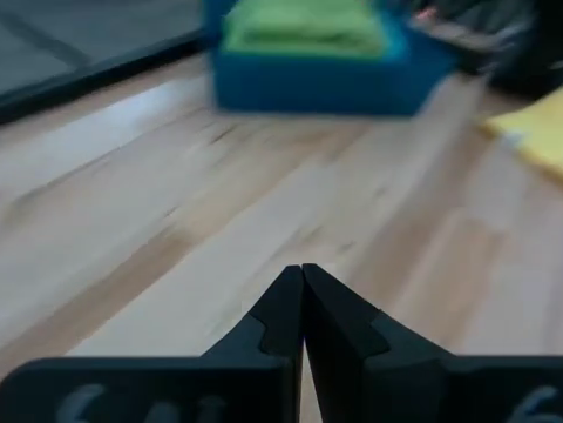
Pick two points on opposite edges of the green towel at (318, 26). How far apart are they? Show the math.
True size: about 16.3 cm
Opposite edges: (224, 22), (383, 30)
Size in the image = sqrt((383 - 224)^2 + (30 - 22)^2) = 159 px
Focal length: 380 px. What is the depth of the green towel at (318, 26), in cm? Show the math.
Distance from the camera = focal length * true size / size in the image = 380 * 16.3 / 159 = 39.0 cm
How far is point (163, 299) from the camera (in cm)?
23.7
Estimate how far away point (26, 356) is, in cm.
20.3
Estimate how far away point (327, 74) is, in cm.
37.6
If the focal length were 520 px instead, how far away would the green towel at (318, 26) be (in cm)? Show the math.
Distance from the camera = focal length * true size / size in the image = 520 * 16.3 / 159 = 53.3 cm
